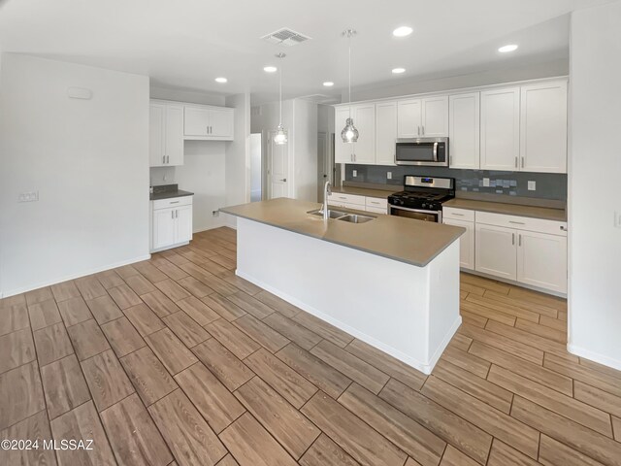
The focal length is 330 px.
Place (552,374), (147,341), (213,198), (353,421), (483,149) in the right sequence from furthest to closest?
(213,198)
(483,149)
(147,341)
(552,374)
(353,421)

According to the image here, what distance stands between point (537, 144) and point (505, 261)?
1.41 m

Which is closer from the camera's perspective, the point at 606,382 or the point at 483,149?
the point at 606,382

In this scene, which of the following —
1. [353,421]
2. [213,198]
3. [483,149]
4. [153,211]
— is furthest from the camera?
[213,198]

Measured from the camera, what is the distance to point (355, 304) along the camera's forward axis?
9.62 feet

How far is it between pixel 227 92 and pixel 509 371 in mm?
5764

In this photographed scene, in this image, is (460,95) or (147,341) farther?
(460,95)

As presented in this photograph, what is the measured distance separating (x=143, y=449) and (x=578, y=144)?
3547mm

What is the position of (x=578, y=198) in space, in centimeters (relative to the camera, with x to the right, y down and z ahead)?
(205, -26, 250)

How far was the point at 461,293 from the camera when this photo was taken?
3816 millimetres

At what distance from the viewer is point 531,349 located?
2.74 meters

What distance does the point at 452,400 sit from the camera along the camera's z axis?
219 cm

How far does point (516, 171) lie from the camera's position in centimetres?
405

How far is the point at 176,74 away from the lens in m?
4.46

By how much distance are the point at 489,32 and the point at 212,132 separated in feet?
15.0

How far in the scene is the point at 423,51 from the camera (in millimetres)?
3477

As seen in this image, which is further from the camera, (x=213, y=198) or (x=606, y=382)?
(x=213, y=198)

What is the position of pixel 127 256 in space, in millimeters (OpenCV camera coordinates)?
(-2671, 347, 4785)

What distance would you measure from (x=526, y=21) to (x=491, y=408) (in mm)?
3000

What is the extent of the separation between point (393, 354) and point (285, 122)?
522 cm

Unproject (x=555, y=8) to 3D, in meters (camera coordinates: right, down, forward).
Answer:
(1.83, -1.68, 2.45)

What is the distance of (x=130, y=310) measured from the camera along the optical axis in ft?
11.3

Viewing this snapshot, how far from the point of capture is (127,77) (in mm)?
4402
